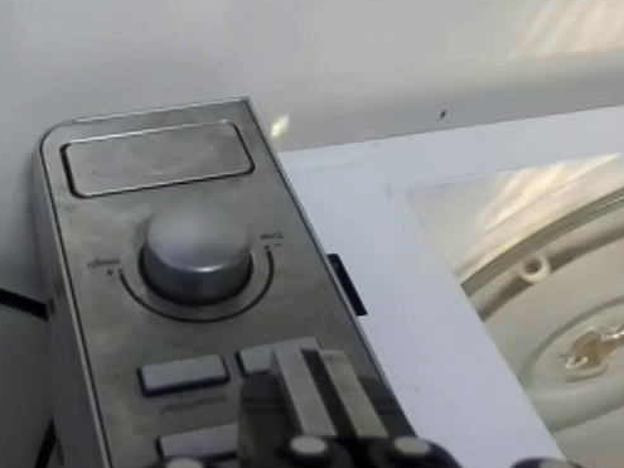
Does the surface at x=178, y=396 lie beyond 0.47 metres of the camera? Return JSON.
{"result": false}
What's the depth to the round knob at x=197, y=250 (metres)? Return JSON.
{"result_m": 0.241}
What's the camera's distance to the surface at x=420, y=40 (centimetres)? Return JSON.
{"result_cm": 34.4}
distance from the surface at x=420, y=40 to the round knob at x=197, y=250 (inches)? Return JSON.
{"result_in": 5.8}
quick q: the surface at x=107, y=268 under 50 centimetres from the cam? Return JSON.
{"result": true}
